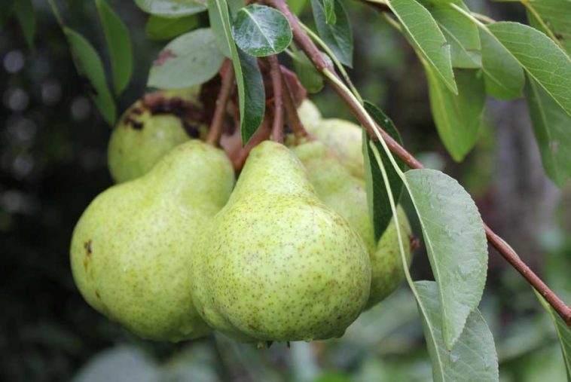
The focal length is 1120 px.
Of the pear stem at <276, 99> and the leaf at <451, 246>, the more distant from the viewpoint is the pear stem.
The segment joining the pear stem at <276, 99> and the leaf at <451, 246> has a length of 13.7cm.
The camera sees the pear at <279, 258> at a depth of 47.7cm.
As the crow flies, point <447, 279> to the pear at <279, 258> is 7.2cm.
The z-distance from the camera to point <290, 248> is 47.9cm.
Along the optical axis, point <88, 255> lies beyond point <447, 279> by 9.1cm.
